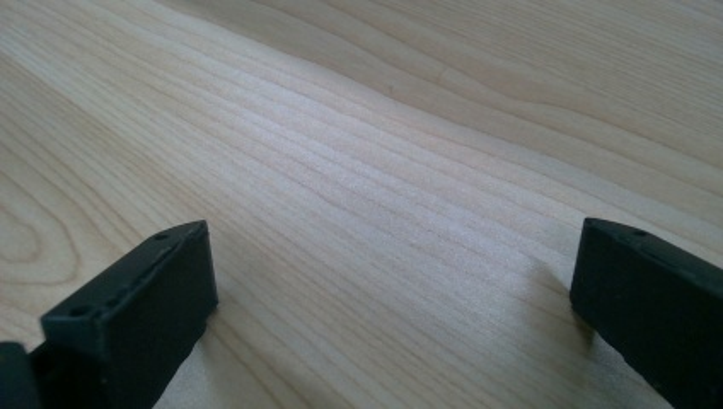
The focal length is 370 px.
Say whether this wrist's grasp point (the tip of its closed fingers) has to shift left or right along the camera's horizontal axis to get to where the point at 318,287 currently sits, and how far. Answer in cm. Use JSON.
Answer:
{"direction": "left", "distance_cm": 2.0}

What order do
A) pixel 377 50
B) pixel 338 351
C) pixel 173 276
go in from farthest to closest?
pixel 377 50
pixel 338 351
pixel 173 276

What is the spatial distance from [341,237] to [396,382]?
0.040m

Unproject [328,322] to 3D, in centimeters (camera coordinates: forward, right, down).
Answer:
(9.5, -0.8, 3.0)

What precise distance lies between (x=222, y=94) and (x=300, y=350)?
0.090 m

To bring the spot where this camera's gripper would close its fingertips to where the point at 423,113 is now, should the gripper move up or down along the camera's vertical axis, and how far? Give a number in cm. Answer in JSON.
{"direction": "up", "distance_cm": 3.7}

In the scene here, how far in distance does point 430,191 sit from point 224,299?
66mm

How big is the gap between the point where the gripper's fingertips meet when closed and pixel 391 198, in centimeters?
0.8

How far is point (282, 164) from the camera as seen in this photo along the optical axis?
0.116 metres

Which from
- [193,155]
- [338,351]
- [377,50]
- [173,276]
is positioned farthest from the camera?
[377,50]

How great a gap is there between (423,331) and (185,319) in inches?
2.19

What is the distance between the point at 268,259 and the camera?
102 mm

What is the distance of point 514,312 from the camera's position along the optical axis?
0.096 metres

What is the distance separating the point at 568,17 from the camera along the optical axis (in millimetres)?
148

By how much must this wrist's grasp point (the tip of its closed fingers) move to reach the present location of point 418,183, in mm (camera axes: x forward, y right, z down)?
(1, 9, -13)

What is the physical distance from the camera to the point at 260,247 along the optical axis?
104 mm

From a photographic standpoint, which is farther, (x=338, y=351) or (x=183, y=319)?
(x=338, y=351)

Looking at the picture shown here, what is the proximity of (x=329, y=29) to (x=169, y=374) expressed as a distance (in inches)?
5.03

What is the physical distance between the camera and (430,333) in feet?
0.307

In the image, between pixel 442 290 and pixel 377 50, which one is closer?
pixel 442 290

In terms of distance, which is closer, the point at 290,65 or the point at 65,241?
the point at 65,241

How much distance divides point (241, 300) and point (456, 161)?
0.076 m

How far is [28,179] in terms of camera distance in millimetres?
113

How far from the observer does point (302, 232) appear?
0.106 metres

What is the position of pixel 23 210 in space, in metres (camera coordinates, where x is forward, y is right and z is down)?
(0.109, -0.100, 0.002)

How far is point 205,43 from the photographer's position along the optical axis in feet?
0.462

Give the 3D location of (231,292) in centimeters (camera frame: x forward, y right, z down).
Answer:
(9.8, -3.4, 2.3)
